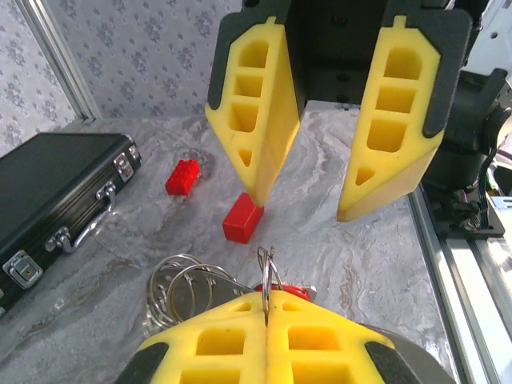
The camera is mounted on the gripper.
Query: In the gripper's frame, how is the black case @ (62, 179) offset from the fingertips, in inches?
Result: Left by 10.7 inches, down by 3.7 inches and forward by 12.4 inches.
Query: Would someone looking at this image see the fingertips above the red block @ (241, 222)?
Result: No.
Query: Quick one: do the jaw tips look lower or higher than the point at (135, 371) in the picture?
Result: Higher.
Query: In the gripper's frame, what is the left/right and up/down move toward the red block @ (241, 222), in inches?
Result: Left by 1.0 inches and down by 4.8 inches.
